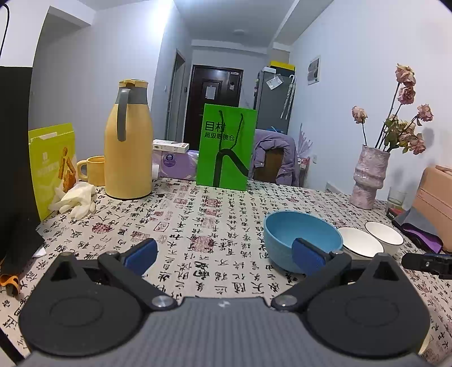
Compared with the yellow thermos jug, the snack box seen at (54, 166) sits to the left in the photo.
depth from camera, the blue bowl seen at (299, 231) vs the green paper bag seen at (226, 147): closer
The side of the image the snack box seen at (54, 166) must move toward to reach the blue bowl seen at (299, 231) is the right.
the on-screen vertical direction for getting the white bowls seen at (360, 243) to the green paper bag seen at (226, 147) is up
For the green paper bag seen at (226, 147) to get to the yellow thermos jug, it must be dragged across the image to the left.
